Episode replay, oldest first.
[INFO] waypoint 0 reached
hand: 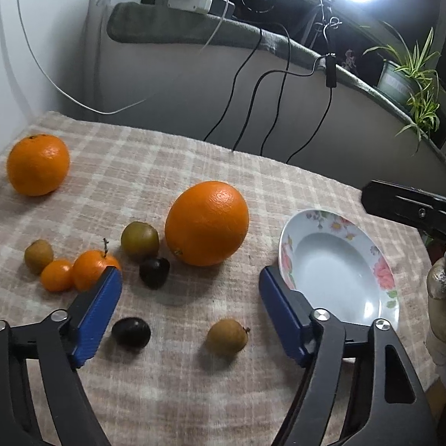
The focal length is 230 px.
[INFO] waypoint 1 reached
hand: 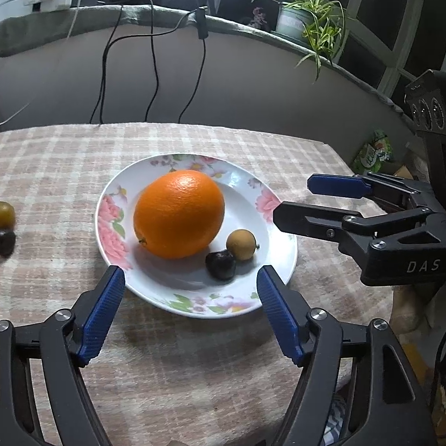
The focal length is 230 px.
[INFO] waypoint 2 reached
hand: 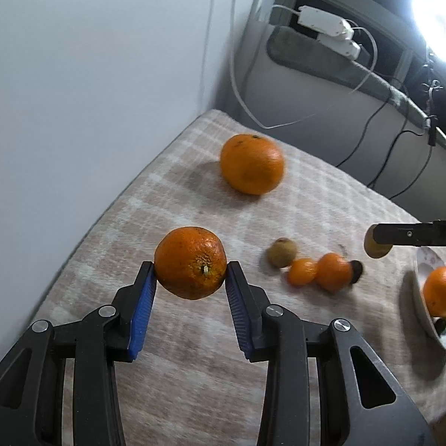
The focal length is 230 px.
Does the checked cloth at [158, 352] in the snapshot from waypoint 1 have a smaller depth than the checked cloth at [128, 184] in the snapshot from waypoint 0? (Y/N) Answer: Y
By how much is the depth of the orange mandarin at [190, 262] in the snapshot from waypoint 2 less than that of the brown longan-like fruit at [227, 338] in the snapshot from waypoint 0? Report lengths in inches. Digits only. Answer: 1.2
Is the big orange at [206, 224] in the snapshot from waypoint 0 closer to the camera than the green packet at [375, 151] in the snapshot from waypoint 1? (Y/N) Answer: Y
